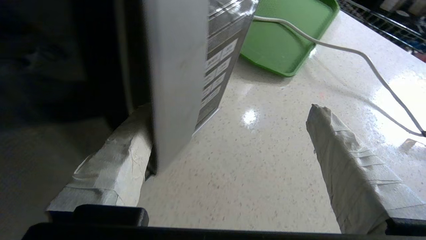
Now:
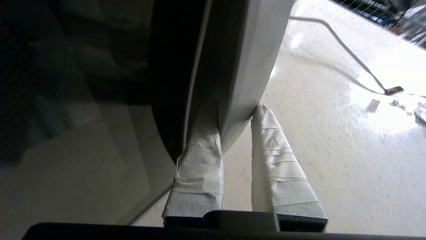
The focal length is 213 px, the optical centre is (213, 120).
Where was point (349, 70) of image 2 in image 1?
[384, 106]
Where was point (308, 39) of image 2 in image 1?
[341, 68]
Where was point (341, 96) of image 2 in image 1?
[376, 134]
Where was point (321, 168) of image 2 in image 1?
hidden
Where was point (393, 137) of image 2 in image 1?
out of view
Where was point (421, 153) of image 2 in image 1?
out of view
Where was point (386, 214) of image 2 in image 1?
out of view
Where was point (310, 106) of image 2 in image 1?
hidden
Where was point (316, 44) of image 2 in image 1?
[350, 74]
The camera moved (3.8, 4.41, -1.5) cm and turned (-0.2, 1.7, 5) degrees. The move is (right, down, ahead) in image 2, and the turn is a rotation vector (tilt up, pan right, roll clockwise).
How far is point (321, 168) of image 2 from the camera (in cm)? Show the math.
Same point in image 1: hidden, so can't triangulate
Estimated depth: about 30.0 cm
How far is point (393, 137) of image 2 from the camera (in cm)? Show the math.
Same point in image 1: out of view, so can't triangulate
Estimated depth: about 36.2 cm
